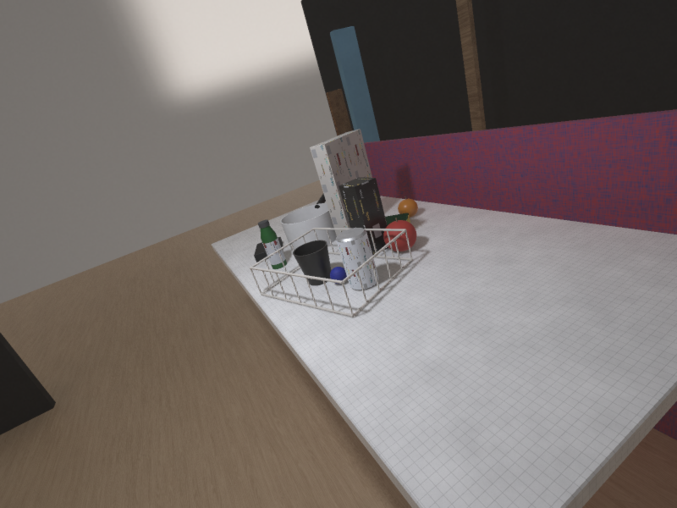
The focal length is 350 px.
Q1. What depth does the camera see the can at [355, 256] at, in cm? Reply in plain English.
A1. Relative to the camera, the can at [355, 256] sits at a depth of 71.0cm.

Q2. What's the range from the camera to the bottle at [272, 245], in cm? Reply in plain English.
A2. The bottle at [272, 245] has a depth from the camera of 96.3cm.

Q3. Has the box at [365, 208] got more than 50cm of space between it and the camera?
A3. Yes.

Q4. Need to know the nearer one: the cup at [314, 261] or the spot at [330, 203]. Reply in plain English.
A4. Weighing the cup at [314, 261] against the spot at [330, 203] for camera distance, the nearer is the cup at [314, 261].

